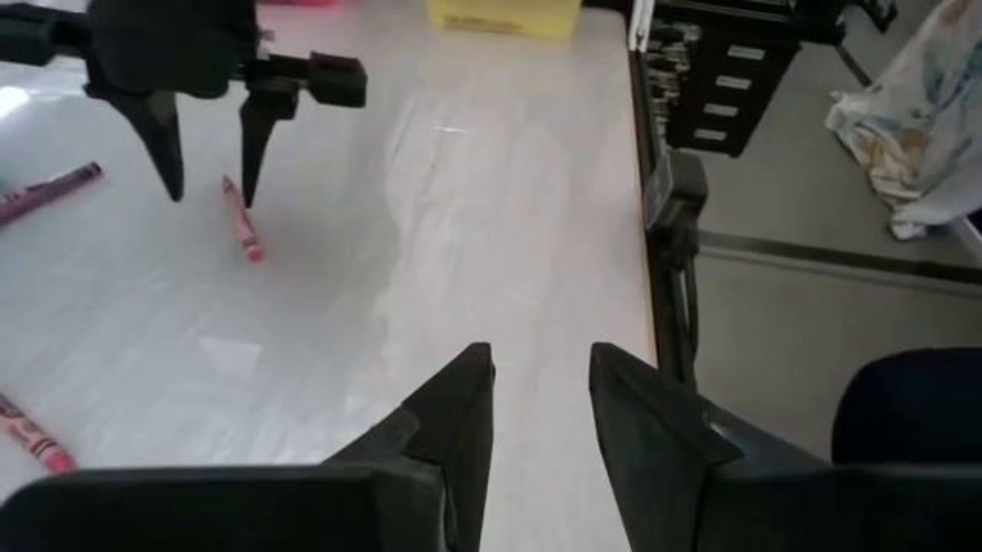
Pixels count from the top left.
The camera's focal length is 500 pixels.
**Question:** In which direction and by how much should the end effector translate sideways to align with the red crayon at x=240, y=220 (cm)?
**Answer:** Roughly 18 cm left for the red crayon at x=240, y=220.

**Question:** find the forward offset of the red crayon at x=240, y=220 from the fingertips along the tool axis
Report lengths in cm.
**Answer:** 22 cm or so.

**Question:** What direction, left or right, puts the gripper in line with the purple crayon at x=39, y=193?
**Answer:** It's left for the purple crayon at x=39, y=193.

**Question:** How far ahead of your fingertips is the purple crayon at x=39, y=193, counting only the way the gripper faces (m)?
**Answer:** Roughly 0.22 m.

